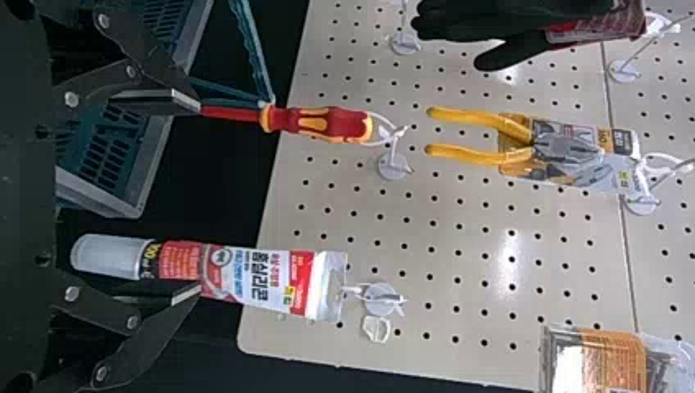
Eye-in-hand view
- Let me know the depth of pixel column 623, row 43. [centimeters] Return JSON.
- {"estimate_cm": 47.7}
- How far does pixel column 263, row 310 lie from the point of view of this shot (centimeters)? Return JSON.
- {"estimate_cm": 35.7}
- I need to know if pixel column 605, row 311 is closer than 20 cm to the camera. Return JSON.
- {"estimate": false}
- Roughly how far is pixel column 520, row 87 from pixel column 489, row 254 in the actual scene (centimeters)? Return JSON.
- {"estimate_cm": 22.2}
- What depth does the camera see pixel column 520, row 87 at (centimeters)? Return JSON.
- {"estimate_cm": 44.9}
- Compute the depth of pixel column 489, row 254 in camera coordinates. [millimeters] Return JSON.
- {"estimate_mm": 381}
